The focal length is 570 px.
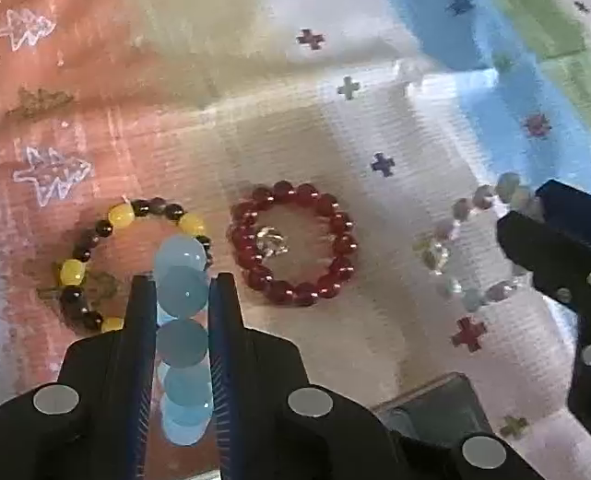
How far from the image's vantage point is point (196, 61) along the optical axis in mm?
341

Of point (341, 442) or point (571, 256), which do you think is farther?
point (571, 256)

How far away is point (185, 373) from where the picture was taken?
0.118 meters

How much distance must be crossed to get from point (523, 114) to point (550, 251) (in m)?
0.259

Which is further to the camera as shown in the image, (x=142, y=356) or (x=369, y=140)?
(x=369, y=140)

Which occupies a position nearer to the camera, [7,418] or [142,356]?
[7,418]

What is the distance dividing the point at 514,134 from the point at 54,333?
1.046 feet

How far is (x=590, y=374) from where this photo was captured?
118mm

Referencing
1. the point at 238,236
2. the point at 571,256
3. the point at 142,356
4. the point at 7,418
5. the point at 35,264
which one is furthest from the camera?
the point at 238,236

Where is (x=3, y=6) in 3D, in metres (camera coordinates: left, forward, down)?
(0.201, 0.333, -0.161)

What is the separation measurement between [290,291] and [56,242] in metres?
0.124

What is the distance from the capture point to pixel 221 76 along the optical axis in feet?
1.103

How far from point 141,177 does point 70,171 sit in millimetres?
40

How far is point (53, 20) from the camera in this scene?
0.339 m

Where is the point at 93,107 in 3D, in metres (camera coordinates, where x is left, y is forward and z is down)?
(0.117, 0.310, -0.077)

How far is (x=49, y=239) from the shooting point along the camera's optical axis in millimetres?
275

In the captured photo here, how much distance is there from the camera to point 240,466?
7.2cm

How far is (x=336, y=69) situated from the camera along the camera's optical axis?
0.351m

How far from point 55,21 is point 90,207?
0.150m

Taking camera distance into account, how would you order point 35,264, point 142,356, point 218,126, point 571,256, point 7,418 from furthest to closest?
point 218,126
point 35,264
point 571,256
point 142,356
point 7,418

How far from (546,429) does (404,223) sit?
0.473ft

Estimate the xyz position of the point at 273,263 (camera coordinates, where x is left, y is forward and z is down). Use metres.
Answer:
(0.011, 0.300, 0.013)

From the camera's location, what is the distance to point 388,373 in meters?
0.288
